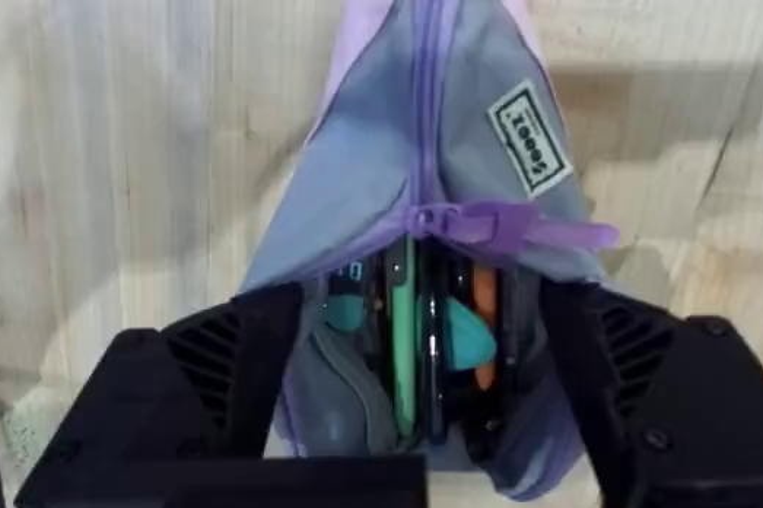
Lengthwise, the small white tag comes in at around 0.040 metres.
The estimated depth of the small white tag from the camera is 0.206 metres.
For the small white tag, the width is 0.019 metres.
